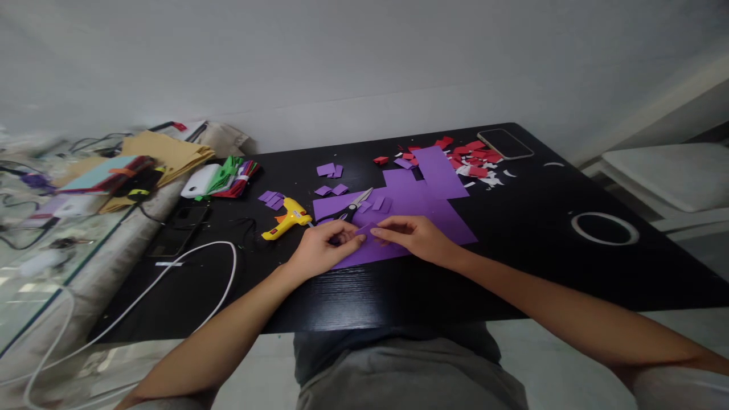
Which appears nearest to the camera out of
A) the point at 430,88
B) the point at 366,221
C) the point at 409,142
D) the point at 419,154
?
the point at 366,221

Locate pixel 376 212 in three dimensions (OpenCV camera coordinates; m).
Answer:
(0.044, 0.025, 0.398)

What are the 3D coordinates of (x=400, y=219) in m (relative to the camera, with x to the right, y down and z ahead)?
(0.071, 0.034, 0.290)

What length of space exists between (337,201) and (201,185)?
15.43 inches

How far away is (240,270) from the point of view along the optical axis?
1.213 feet

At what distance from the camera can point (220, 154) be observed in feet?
2.082

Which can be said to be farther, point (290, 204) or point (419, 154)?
point (419, 154)

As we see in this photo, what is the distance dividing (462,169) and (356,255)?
1.218ft

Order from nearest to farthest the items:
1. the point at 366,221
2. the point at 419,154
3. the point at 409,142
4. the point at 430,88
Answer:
the point at 366,221
the point at 419,154
the point at 409,142
the point at 430,88

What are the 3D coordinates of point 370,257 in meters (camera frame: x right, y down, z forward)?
(0.027, 0.130, 0.329)

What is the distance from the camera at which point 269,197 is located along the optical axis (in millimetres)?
448

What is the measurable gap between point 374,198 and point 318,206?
0.442 ft

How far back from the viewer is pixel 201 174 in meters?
0.525

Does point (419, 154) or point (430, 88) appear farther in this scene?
point (430, 88)

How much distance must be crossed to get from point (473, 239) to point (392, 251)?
0.525 ft

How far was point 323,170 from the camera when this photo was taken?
0.491m

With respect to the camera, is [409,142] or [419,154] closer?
[419,154]

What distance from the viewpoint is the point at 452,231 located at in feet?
1.156

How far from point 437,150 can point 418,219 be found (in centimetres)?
32.4

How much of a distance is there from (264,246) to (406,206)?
1.074ft

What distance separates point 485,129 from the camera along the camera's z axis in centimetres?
52.2

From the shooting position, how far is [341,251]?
0.263 metres

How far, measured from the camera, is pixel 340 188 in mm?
454
